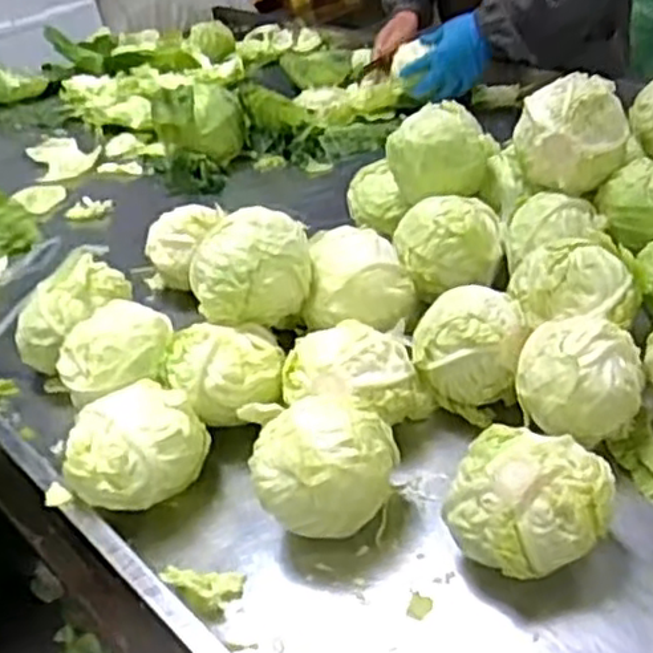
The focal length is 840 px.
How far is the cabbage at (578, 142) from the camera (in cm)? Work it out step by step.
Endpoints: (576, 72), (576, 196)
True span ≈ 14.3 cm
Apparent span = 196 − 72 = 124 px
Depth = focal length × true span / apparent span = 840 × 14.3 / 124 = 96.9 cm
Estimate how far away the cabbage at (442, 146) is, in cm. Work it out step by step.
Endpoints: (385, 149), (499, 149)
True span ≈ 13.6 cm
Apparent span = 499 − 385 = 114 px
Depth = focal length × true span / apparent span = 840 × 13.6 / 114 = 100.2 cm
